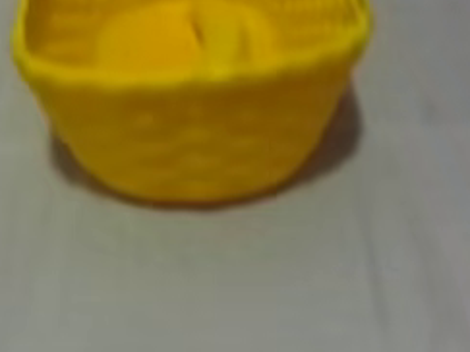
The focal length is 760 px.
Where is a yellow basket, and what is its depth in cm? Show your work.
Pixel: (192, 147)
Edge pixels: (12, 50), (362, 50)
Span in pixels = 362 − 12 = 350 px
Actual span ≈ 16.8 cm
Depth = focal length × actual span / span in pixels = 760 × 16.8 / 350 = 36.5 cm
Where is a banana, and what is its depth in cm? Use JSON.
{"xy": [229, 43], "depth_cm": 49.8}
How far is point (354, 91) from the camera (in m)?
0.475
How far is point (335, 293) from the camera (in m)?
0.386
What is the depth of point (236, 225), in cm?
41.4
